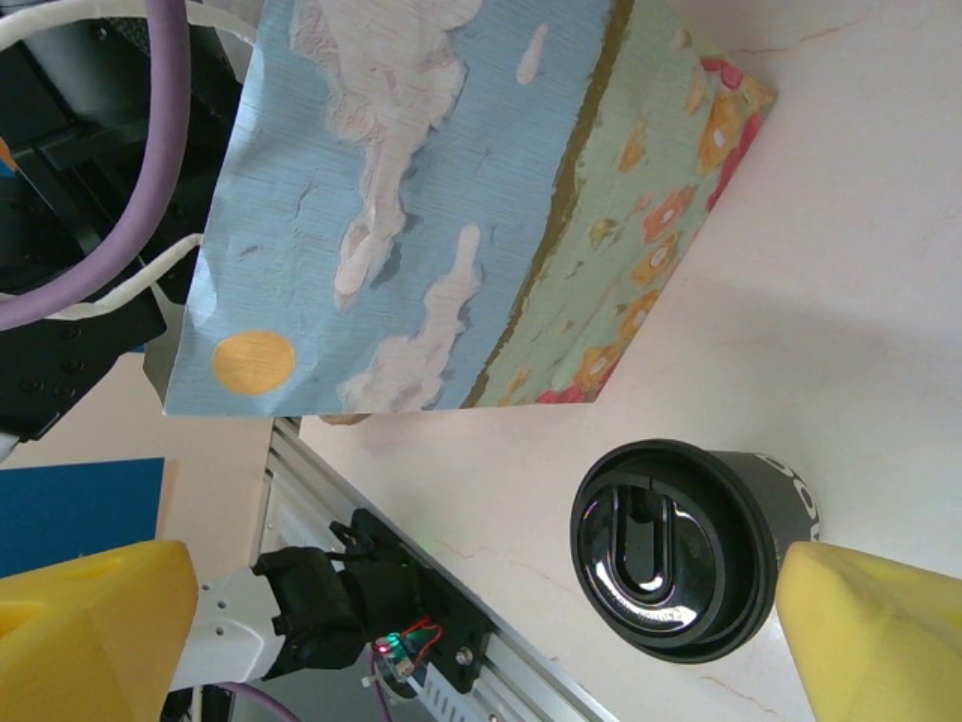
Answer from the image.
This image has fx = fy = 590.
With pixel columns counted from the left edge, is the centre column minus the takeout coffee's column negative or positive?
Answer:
negative
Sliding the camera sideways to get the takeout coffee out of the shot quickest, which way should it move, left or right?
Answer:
left
